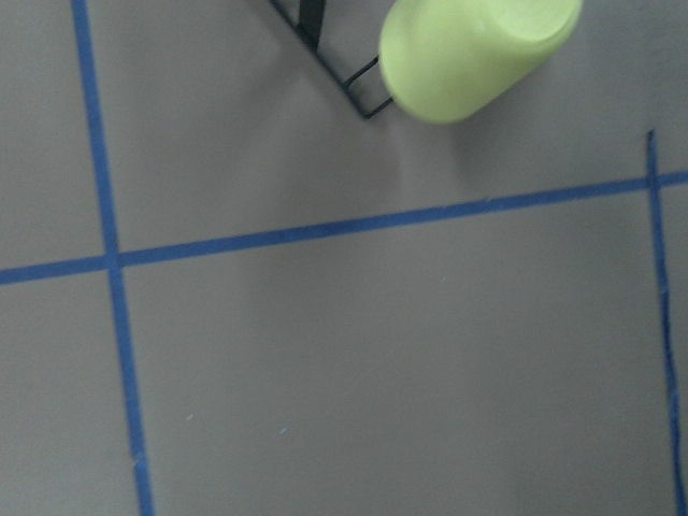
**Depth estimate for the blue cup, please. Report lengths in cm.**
I don't see any blue cup in this image.

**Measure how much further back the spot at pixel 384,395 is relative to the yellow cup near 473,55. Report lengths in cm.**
That's about 13.8 cm.

